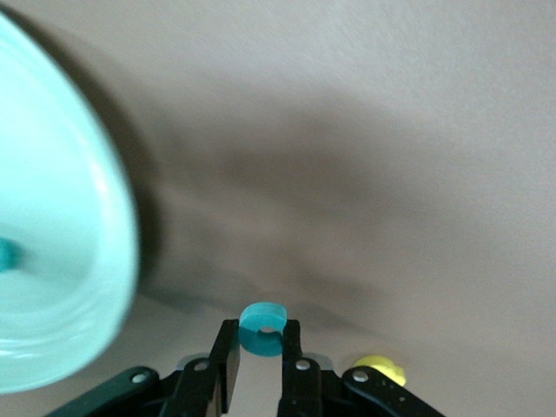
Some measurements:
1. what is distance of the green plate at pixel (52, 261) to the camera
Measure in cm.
16.8 cm
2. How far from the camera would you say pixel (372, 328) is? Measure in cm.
17.5 cm
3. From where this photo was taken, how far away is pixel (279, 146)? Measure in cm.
14.5 cm
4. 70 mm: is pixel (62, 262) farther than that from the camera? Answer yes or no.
Yes
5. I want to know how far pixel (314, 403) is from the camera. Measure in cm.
9.0 cm
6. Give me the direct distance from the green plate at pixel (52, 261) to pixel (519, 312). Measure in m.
0.235 m
